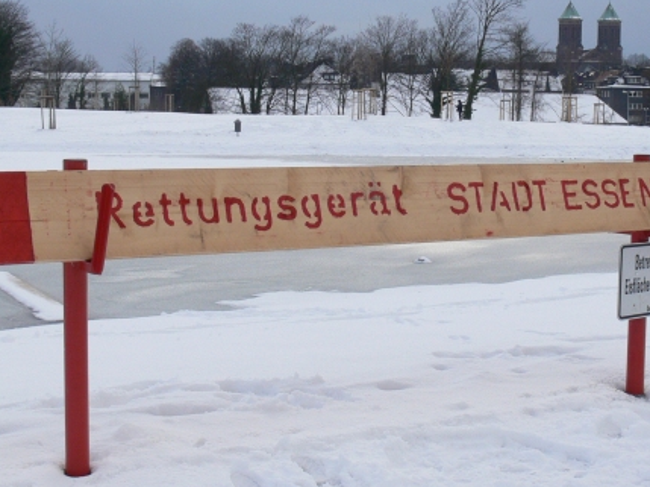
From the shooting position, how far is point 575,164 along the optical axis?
17.2 ft

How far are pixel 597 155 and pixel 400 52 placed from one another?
32153 mm

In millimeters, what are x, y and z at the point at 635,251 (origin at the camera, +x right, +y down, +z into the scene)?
(1535, 39, 4932)

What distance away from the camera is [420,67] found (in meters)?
66.7

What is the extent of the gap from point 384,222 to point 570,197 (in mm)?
1067

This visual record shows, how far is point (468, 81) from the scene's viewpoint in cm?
6381

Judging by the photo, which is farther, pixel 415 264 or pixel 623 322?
pixel 415 264

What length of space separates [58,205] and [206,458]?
3.87ft

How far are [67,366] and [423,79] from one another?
62734mm

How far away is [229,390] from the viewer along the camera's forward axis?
526cm

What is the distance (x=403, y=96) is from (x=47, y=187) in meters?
66.4

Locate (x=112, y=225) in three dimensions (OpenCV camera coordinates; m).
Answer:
(-0.83, -0.07, 4.09)

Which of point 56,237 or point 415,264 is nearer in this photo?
point 56,237

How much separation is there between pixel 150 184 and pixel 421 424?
1624 millimetres

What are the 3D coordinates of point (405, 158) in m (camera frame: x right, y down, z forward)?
(2.80, -2.95, 35.17)

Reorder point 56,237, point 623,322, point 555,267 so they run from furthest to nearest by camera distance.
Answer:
point 555,267, point 623,322, point 56,237

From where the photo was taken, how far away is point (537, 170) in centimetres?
503

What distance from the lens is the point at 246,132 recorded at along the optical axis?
44.8 m

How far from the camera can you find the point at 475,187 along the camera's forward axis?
4.85m

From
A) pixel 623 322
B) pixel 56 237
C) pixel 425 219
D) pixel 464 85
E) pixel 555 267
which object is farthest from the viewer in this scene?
pixel 464 85

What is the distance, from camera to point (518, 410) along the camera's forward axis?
486cm

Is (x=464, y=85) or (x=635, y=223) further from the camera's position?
(x=464, y=85)

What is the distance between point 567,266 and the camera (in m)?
10.4
